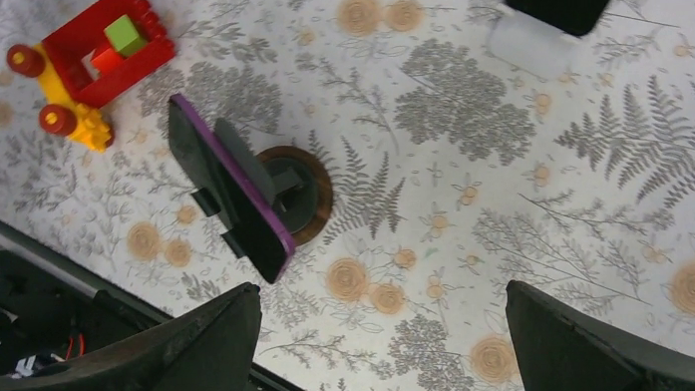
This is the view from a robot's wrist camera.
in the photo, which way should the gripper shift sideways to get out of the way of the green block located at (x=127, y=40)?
right
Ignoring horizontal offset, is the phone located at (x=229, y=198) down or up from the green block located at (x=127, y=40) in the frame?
down
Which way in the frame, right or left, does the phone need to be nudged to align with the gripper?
right
